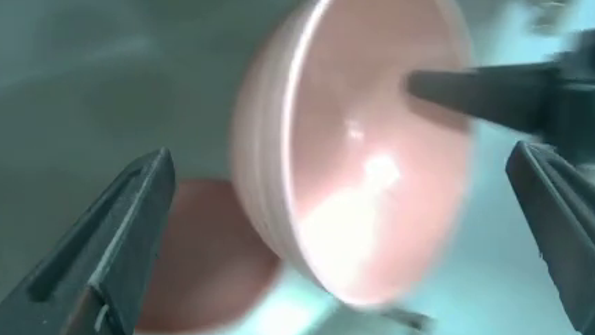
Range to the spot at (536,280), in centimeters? Depth: 42.9 centimeters.
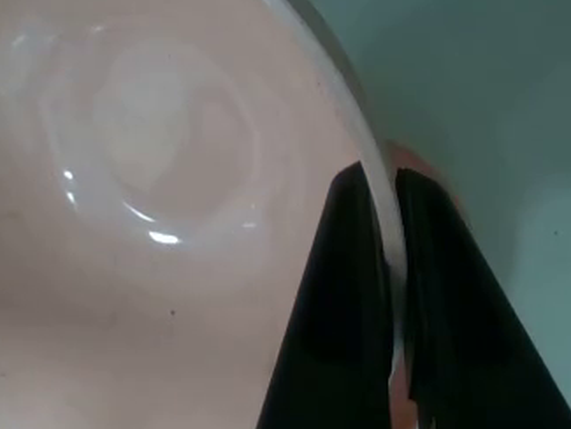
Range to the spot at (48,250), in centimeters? Depth: 18.6 centimeters.
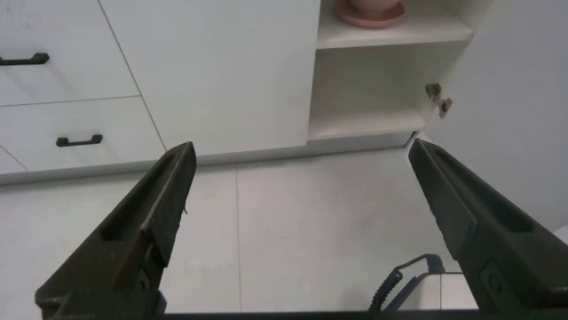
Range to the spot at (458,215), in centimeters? Depth: 9.3 centimeters.
